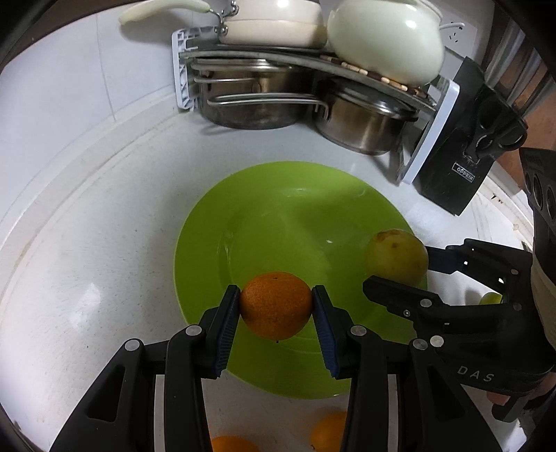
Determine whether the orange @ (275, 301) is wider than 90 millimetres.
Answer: no
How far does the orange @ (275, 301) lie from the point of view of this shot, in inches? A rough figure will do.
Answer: 4 inches
